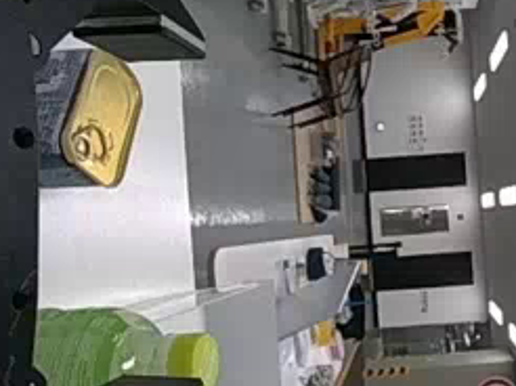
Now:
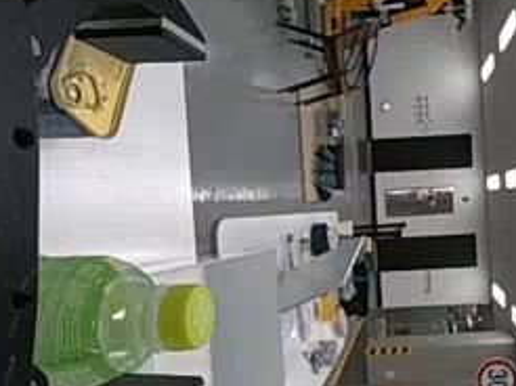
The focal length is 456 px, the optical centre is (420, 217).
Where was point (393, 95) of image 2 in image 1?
[386, 116]
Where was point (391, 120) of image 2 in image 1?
[385, 140]
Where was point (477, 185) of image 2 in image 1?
[471, 203]
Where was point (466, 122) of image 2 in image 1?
[459, 141]
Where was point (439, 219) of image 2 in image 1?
[434, 237]
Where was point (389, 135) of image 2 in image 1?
[383, 154]
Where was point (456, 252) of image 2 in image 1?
[452, 270]
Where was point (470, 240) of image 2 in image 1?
[466, 258]
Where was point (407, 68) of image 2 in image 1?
[401, 88]
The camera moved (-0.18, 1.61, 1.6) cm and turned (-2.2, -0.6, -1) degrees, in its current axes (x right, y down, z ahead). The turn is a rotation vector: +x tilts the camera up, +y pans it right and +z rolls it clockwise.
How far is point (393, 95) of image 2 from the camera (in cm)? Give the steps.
Match in image 1: (386, 116)
Lens distortion: small
With the camera's turn undone = (386, 116) rotated by (2.2, 0.6, 1) degrees = (392, 97)
Parallax in y = 97 − 95 = 2 px, too small to triangulate
Depth by eye ≈ 793.6 cm
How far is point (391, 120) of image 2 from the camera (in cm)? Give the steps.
Match in image 1: (385, 140)
Lens distortion: small
With the camera's turn undone = (385, 140) rotated by (2.2, 0.6, 1) degrees = (391, 121)
Parallax in y = 121 − 120 = 1 px, too small to triangulate
Depth by eye ≈ 799.6 cm
